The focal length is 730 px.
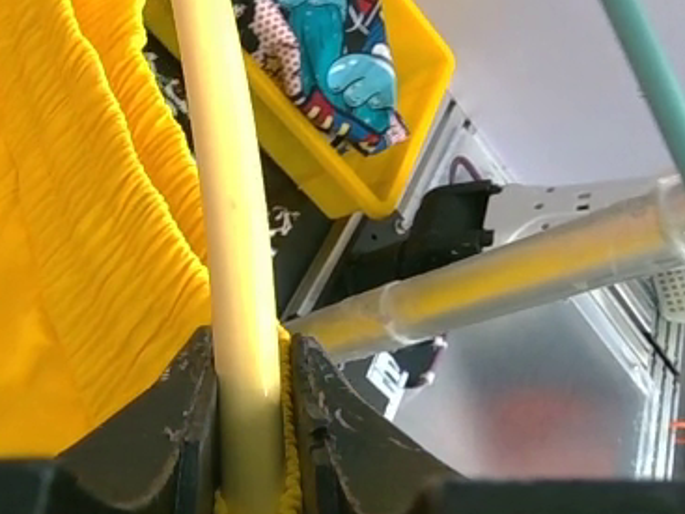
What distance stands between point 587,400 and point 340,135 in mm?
465

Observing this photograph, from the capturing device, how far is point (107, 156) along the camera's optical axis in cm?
18.4

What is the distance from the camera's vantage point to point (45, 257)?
18.7 centimetres

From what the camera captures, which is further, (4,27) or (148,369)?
(4,27)

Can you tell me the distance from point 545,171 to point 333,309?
0.65m

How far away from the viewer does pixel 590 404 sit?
2.857 feet

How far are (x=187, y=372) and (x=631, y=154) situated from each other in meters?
0.81

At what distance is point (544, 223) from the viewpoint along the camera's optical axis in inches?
19.66

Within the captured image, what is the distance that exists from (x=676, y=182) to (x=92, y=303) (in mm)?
154

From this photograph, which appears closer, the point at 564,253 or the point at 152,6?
the point at 564,253

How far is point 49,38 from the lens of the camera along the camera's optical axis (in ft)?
0.68

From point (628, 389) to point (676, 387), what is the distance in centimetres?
13.9

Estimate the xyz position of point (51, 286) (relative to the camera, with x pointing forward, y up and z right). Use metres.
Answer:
(0.182, -0.008, -0.075)

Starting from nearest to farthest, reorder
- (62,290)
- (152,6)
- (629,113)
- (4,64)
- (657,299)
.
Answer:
(62,290) < (4,64) < (152,6) < (629,113) < (657,299)

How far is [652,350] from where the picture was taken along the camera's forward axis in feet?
3.35

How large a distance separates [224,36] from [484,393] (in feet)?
2.12

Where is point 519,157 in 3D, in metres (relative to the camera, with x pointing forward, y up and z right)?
(0.882, 0.117, 0.208)

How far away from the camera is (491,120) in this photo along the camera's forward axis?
2.806 feet

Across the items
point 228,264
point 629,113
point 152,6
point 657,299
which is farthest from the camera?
point 657,299

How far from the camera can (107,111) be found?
187 mm

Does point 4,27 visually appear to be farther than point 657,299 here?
No

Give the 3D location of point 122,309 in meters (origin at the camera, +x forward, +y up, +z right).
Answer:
(0.168, -0.012, -0.052)

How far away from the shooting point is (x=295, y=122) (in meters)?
0.56
